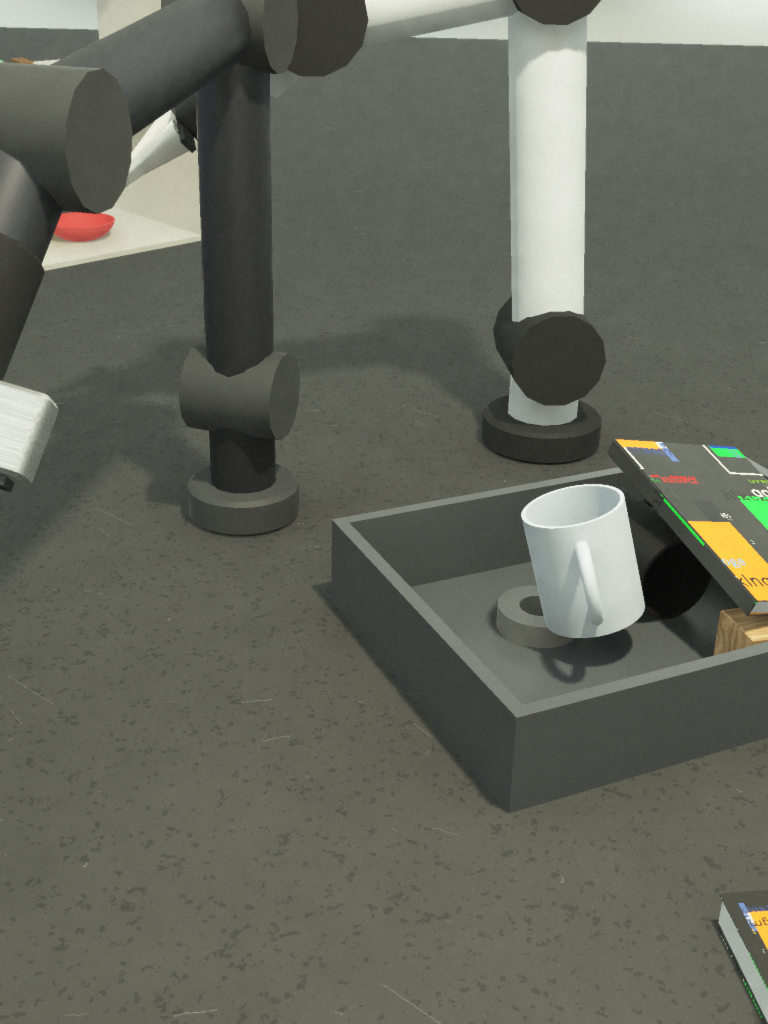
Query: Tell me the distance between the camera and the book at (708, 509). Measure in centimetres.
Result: 102.1
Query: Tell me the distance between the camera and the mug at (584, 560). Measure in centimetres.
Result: 91.4
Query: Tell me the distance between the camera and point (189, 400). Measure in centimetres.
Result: 113.9
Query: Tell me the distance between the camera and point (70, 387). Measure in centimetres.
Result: 151.1
